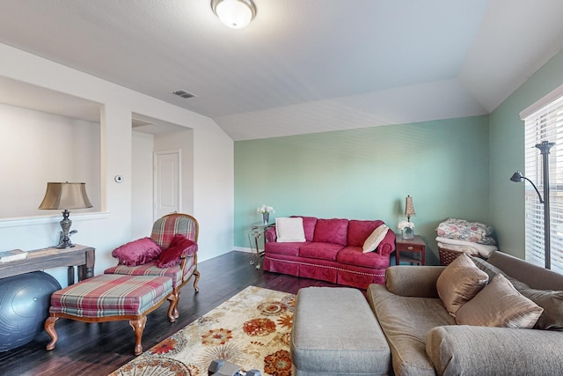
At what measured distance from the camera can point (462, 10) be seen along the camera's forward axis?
6.11 ft

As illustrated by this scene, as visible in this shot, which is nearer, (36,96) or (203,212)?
(36,96)

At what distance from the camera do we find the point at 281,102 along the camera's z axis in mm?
3885

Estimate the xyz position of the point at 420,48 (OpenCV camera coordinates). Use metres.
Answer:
(1.38, -1.38, 2.38)

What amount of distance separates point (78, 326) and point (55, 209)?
117cm

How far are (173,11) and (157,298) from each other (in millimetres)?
2439

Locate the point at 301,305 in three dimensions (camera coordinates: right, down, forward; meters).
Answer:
(0.15, 0.90, 1.83)

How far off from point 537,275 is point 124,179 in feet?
13.9

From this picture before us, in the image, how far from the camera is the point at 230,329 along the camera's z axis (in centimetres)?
226

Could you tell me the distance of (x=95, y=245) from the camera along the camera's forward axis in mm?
2947

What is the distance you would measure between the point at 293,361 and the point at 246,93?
327cm

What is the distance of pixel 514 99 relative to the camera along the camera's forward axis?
2.69 metres

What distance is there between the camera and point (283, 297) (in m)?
2.96

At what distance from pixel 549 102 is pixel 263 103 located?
323cm

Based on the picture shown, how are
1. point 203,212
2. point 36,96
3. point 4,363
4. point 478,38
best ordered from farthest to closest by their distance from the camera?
point 203,212, point 36,96, point 478,38, point 4,363

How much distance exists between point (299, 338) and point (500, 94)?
3.53 meters

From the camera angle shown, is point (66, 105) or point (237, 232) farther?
point (237, 232)

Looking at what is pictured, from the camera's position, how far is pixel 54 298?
79.3 inches

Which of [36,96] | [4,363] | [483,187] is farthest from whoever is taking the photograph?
[483,187]

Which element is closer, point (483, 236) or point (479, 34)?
point (479, 34)

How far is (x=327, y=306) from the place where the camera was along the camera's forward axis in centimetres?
179

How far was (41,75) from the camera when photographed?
8.34 feet

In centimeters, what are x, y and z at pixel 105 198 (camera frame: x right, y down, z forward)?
(-227, 14, 309)
